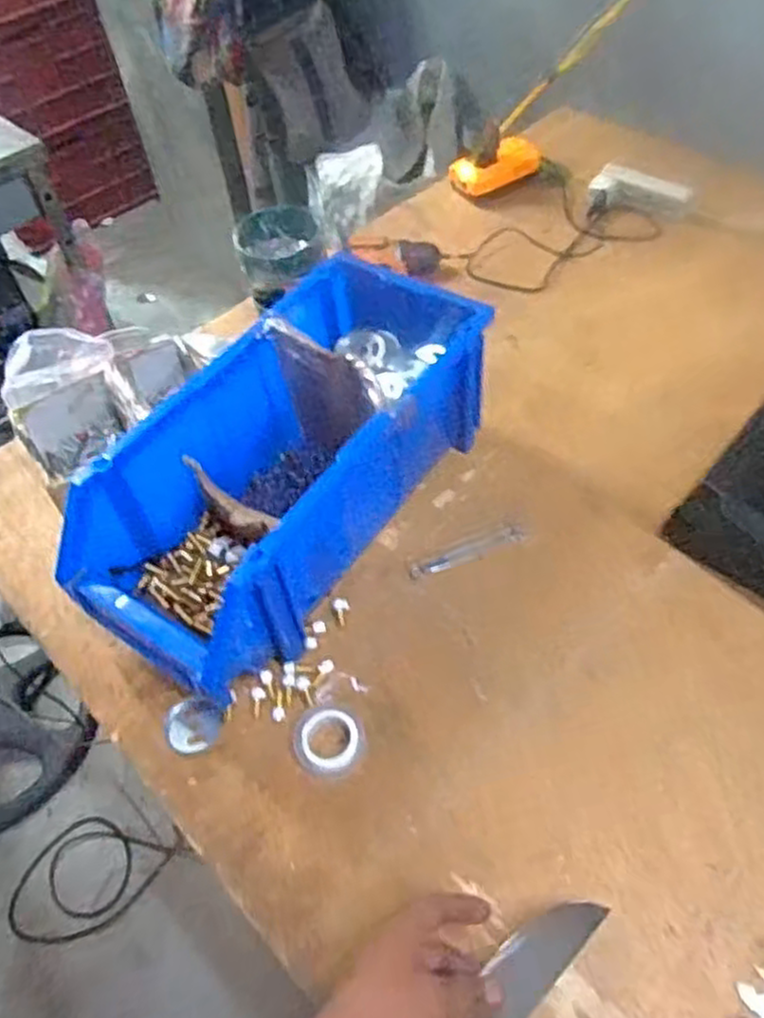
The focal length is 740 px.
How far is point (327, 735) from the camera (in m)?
0.655
